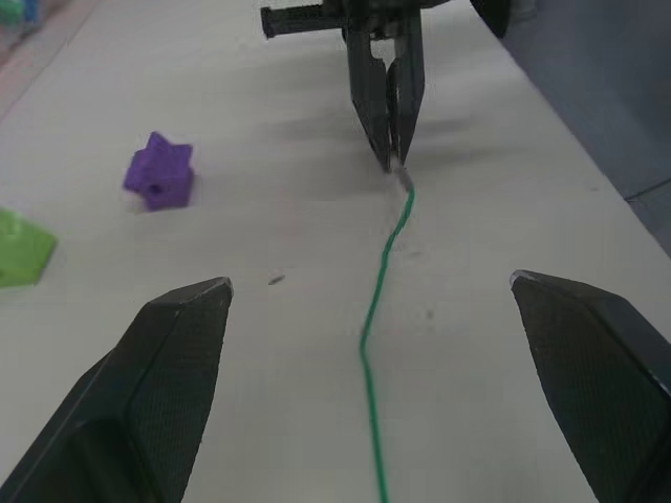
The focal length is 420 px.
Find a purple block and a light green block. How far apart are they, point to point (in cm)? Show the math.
Purple block: pixel (159, 175), depth ≈ 21.8 cm
Light green block: pixel (26, 245), depth ≈ 21.9 cm
Offset in the image plane ≈ 8.1 cm
Depth offset = 21.9 - 21.8 = 0.1 cm
Total distance = √(offset in the image plane² + depth offset²) = √(8.1² + 0.1²) = 8.1 cm
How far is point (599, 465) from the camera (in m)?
0.07
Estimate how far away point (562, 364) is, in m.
0.08
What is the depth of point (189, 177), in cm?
23.1
